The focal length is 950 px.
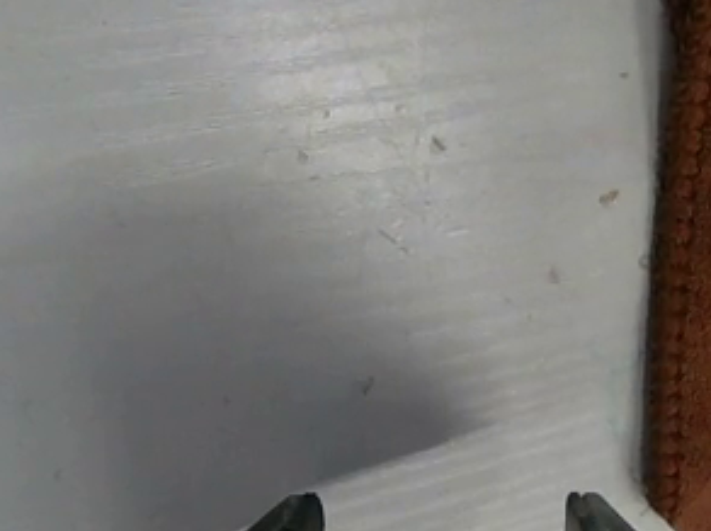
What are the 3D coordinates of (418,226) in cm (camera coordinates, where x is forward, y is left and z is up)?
(14.3, -1.0, 0.6)

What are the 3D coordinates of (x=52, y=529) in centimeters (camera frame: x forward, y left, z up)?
(14.3, 4.4, -3.9)

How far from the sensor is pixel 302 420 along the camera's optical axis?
150mm

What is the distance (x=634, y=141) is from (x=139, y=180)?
0.250 feet

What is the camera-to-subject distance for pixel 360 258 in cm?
14.2

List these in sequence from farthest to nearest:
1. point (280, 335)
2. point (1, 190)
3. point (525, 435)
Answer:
point (525, 435) → point (280, 335) → point (1, 190)

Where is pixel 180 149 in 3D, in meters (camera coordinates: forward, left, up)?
(0.127, 0.022, 0.015)

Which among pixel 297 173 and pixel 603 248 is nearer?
pixel 297 173

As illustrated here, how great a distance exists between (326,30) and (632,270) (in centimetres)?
6.9

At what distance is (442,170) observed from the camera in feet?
0.46

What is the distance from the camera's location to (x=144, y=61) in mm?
122

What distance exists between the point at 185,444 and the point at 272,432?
0.01 m

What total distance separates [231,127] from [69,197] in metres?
0.02

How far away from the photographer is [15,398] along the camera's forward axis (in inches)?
5.25

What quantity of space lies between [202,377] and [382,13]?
57 mm

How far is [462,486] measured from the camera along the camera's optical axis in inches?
6.60

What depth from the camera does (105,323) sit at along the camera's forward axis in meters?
0.13

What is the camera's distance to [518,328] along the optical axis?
157 mm

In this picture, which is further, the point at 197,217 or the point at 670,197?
the point at 670,197

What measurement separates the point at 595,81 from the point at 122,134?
0.07 m

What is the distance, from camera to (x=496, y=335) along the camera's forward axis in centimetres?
15.7

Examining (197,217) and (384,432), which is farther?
(384,432)

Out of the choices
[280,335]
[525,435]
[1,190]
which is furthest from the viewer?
[525,435]
